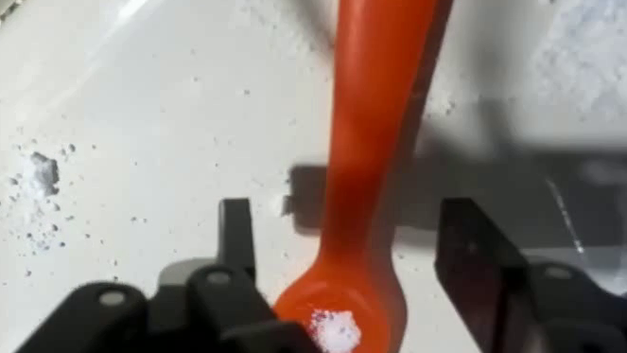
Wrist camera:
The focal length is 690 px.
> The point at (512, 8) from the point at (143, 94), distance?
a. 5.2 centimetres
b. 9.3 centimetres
b
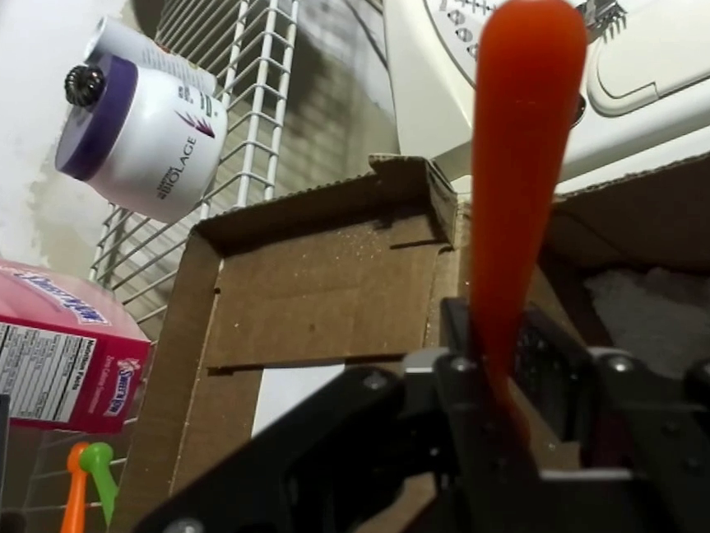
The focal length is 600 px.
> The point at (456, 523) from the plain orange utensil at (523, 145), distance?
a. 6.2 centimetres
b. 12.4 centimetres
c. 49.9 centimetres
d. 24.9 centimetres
a
